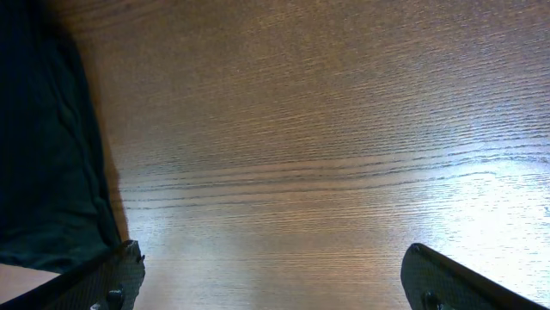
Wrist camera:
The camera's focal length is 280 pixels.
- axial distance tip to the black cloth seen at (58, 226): 0.187m
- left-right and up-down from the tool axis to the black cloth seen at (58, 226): Left 0.254m / down 0.142m
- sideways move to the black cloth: Left 0.254m
